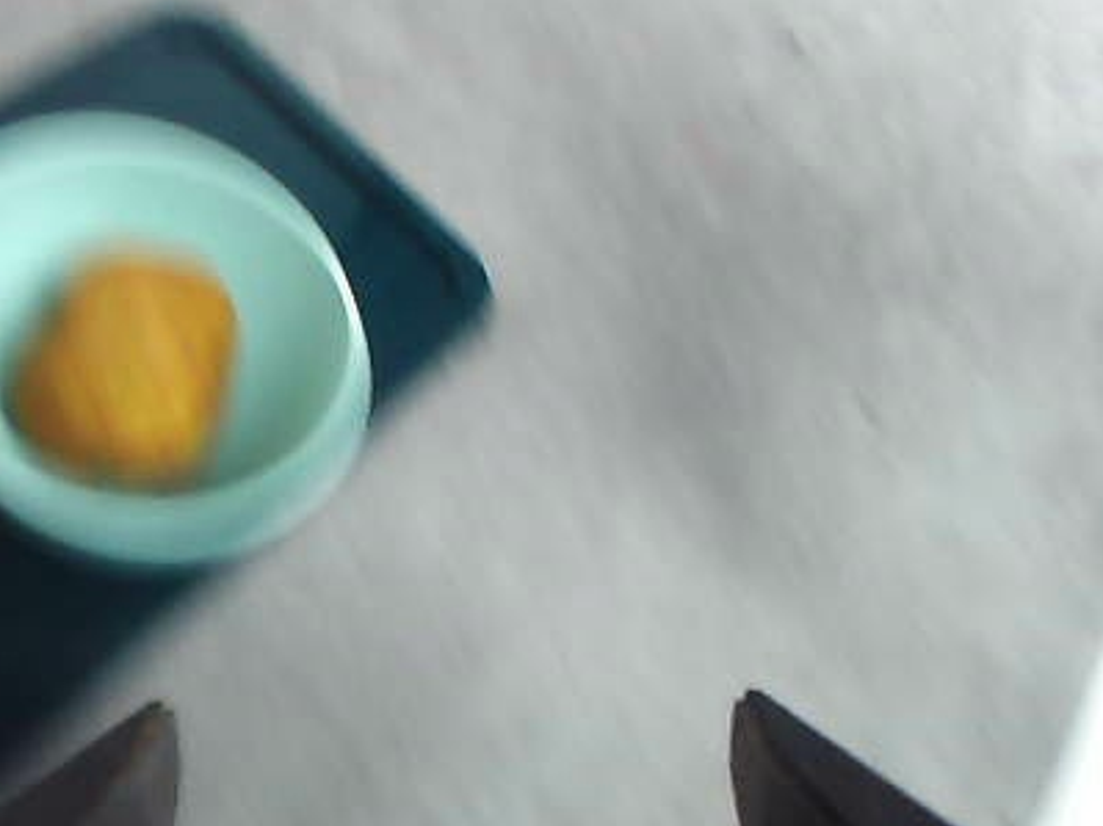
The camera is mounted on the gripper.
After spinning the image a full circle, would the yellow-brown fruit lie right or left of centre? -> left
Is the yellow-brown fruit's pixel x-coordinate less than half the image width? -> yes
